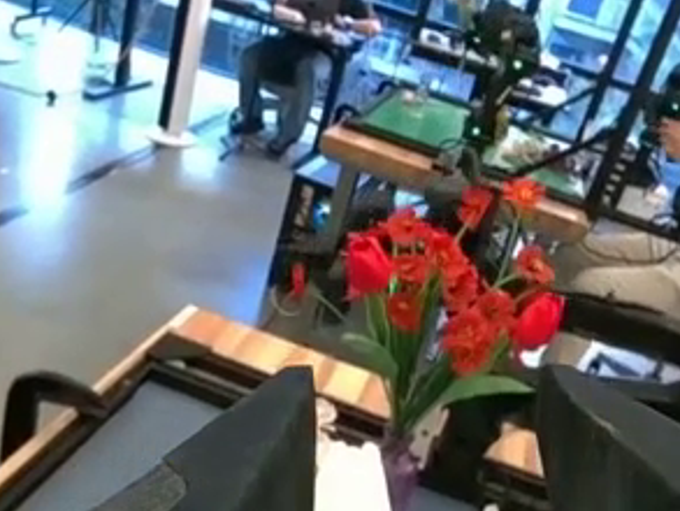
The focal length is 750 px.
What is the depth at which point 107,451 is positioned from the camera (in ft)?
2.453

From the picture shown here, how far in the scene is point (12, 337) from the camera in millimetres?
2302

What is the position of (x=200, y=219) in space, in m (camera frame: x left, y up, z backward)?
(0.642, 0.164, -3.502)

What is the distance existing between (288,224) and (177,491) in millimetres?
2892

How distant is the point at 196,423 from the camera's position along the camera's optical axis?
2.707ft

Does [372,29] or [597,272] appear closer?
[597,272]

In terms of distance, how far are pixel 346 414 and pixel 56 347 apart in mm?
1685

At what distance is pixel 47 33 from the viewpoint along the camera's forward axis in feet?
16.492

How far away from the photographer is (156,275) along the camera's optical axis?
291.8 cm

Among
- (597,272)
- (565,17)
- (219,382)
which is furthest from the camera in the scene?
(565,17)

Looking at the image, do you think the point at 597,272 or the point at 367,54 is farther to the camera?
the point at 367,54

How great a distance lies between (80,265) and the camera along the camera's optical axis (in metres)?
2.814

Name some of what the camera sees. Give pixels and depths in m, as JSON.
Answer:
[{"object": "red flowers", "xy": [446, 300], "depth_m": 0.635}]

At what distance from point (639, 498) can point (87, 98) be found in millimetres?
4912

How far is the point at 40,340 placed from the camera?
2327mm

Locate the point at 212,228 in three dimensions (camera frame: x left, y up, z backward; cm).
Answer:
(58.2, 12.0, -346.4)

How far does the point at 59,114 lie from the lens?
420.3cm

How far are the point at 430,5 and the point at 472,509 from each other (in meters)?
4.144
